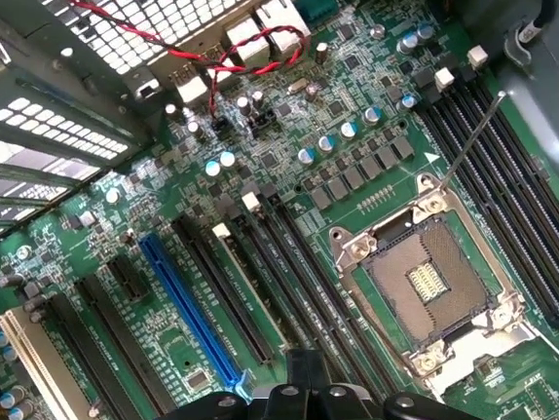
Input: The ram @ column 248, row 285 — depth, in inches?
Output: about 7.9 in
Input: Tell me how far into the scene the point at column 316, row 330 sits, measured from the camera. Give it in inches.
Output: about 8.1 in
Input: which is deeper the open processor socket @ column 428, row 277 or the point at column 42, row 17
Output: the open processor socket @ column 428, row 277
